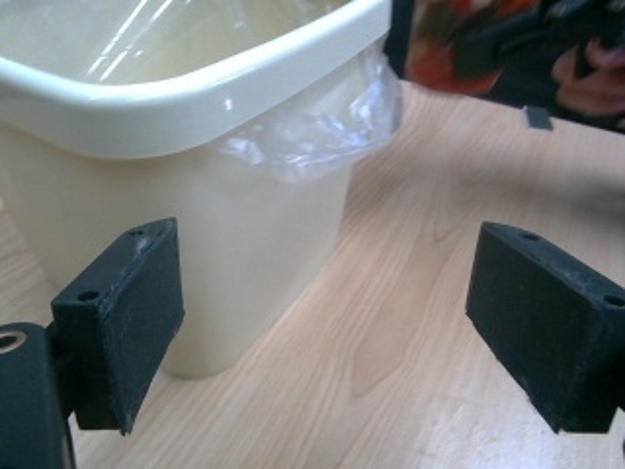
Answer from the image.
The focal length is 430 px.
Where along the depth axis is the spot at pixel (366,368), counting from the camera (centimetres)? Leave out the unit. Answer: 21.4
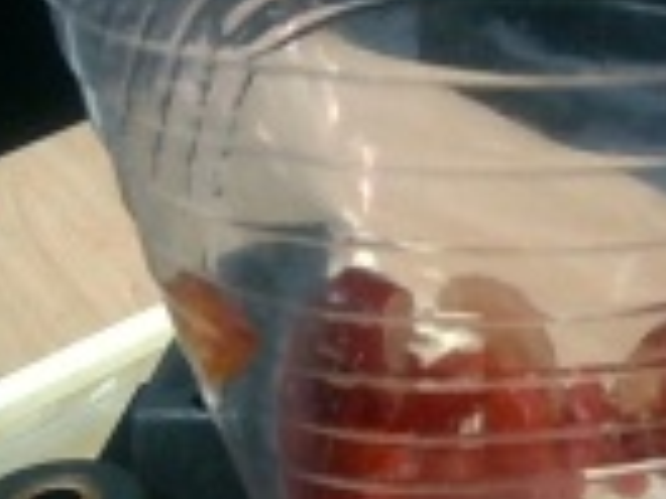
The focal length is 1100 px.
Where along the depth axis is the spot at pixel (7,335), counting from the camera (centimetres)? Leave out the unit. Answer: 55.0
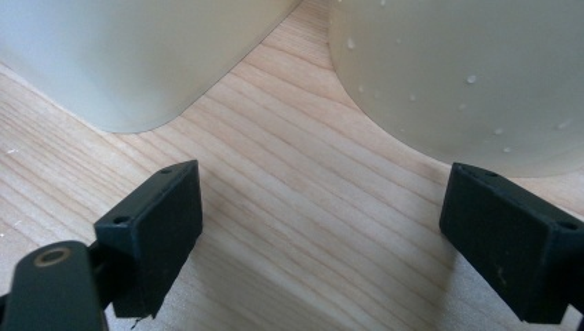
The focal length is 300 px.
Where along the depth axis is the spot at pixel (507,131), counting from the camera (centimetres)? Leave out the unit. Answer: 8.6
